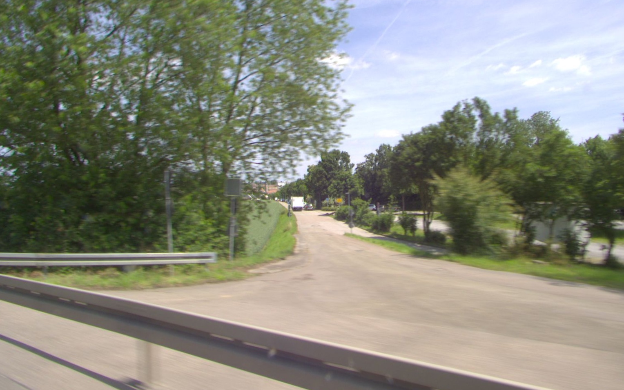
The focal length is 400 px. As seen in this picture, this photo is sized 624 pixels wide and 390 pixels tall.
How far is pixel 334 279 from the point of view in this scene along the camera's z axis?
1150 centimetres

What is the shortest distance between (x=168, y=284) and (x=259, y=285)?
2388mm

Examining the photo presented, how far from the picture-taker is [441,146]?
3033 centimetres

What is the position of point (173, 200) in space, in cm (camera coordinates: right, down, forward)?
(-452, 17, 1342)

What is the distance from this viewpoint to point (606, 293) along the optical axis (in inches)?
382

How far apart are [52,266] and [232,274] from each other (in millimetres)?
5311

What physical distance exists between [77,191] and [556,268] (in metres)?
15.4

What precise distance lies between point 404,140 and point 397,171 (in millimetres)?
2642

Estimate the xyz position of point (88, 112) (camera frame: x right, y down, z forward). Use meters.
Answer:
(-6.39, -2.27, 11.93)

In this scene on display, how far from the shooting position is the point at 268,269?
13988 mm

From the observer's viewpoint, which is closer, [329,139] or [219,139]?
[219,139]

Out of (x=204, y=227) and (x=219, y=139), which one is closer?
(x=204, y=227)

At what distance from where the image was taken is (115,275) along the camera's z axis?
11.3 metres

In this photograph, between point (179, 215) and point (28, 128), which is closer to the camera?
point (28, 128)

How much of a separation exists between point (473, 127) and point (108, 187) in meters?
24.1

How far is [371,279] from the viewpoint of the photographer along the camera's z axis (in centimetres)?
1106

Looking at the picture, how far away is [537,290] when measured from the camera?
9850 mm

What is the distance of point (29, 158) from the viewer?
12.8 m

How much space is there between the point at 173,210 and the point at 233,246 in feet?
10.5

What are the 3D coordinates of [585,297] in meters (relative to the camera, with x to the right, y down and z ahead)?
(6.62, 2.36, 9.30)

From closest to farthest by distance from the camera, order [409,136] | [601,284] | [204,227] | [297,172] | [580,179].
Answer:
[601,284] → [204,227] → [297,172] → [580,179] → [409,136]

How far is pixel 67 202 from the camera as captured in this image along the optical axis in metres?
12.4

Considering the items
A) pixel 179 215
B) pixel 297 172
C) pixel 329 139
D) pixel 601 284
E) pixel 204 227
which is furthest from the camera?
pixel 297 172
